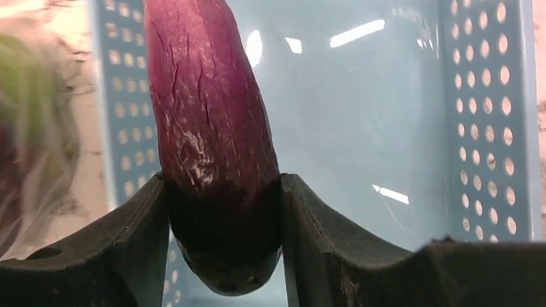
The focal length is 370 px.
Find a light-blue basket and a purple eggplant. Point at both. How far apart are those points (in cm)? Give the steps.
Light-blue basket: pixel (383, 16), depth ≈ 24.7 cm
Purple eggplant: pixel (216, 150), depth ≈ 12.3 cm
Gap across the image ≈ 13.2 cm
Depth gap = 24.7 - 12.3 = 12.4 cm
Total distance = sqrt(gap across the image^2 + depth gap^2) = sqrt(13.2^2 + 12.4^2) = 18.1 cm
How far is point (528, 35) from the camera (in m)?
0.16
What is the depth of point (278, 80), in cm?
26.0
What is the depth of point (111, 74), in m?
0.20
